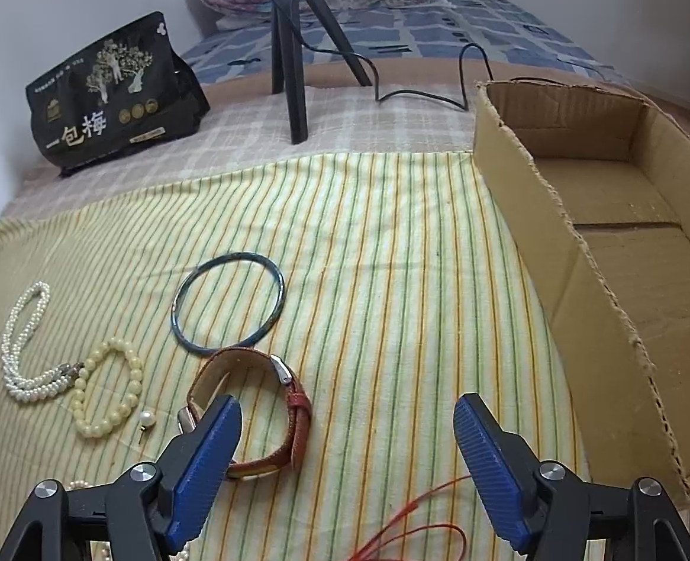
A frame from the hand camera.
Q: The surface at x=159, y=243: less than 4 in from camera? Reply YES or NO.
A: NO.
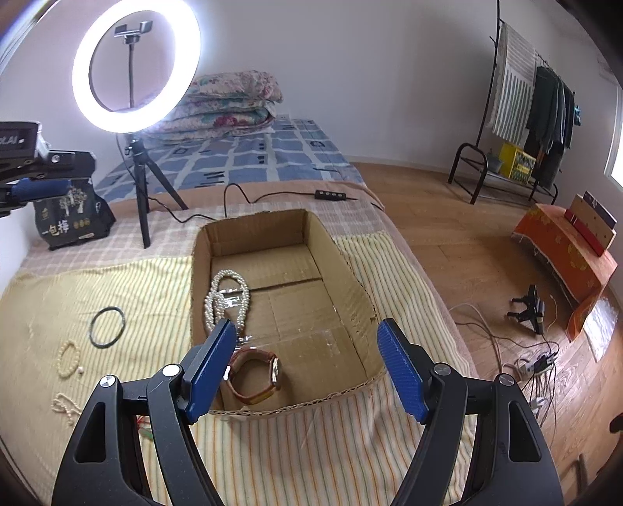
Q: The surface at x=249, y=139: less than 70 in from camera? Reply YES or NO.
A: YES.
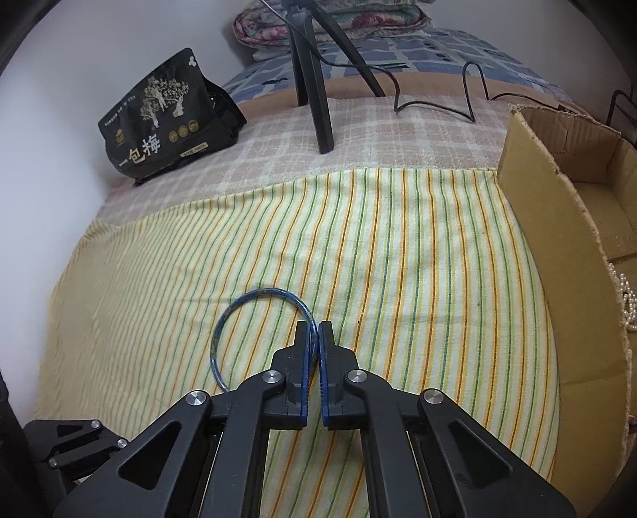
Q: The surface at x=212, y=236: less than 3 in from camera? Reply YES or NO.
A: NO.
